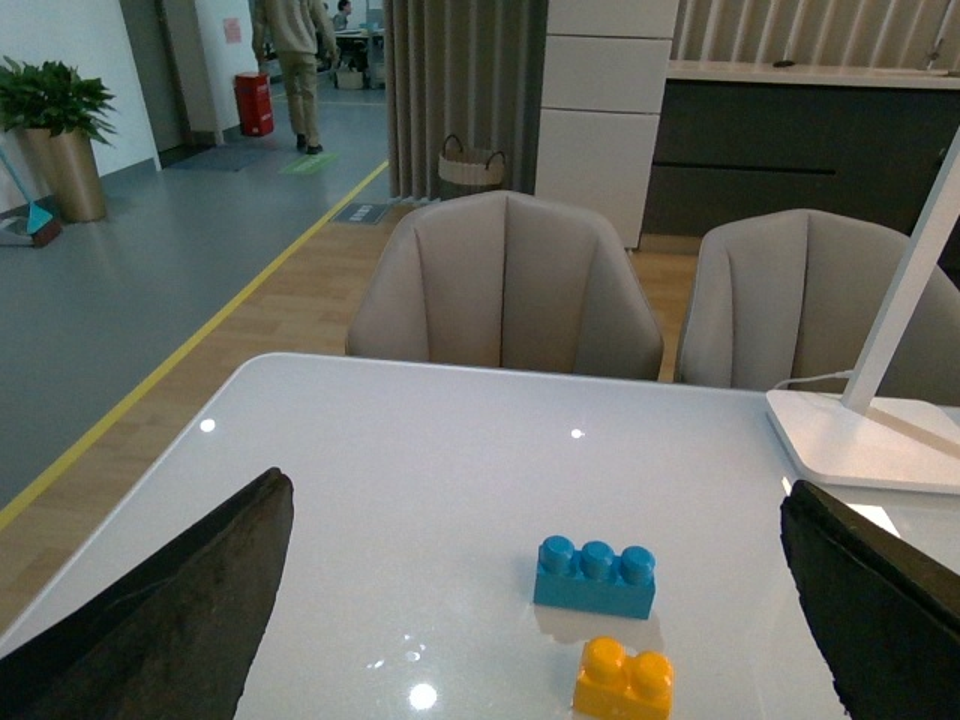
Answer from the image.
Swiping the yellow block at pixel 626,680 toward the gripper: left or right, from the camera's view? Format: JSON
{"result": "left"}
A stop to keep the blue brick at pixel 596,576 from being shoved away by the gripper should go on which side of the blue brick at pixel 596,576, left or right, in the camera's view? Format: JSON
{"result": "right"}
